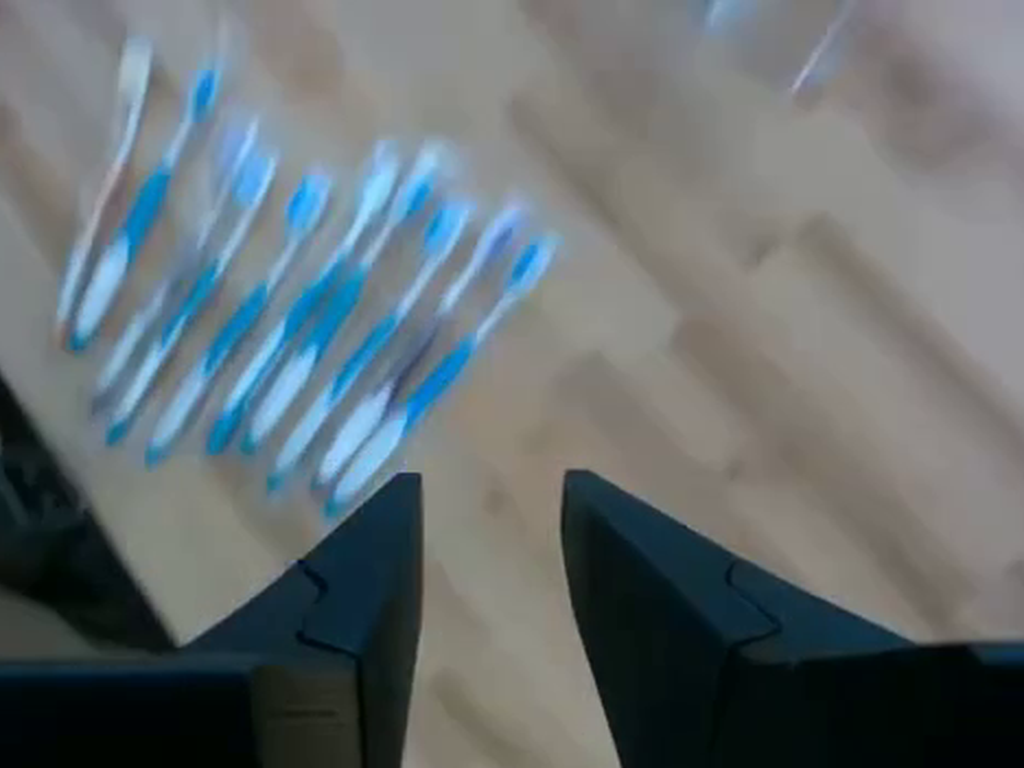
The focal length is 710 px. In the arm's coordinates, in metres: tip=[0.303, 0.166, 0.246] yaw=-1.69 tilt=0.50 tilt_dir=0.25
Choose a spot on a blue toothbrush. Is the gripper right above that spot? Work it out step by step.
Blue toothbrush: at (405, 416)
Going straight down, the gripper lands at: (558, 476)
Offset right in the picture ≈ -0.078 m
Offset up in the picture ≈ 0.031 m
Picture right, in the arm's axes = (cos(yaw), sin(yaw)) = (cos(-1.69), sin(-1.69)) = (-0.119, -0.993)
Picture up, in the arm's axes = (-sin(yaw), cos(yaw)) = (0.993, -0.119)
Move = offset right * picture right + offset up * picture up = -0.078 * (-0.119, -0.993) + 0.031 * (0.993, -0.119) = (0.040, 0.074) m
Target = tip + move = (0.303, 0.166) + (0.040, 0.074) = (0.343, 0.240) m
Length of the move = sqrt(0.040^2 + 0.074^2) = 0.084 m
Lined up (within 0.02 m)? 0.084 >= 0.02, so no
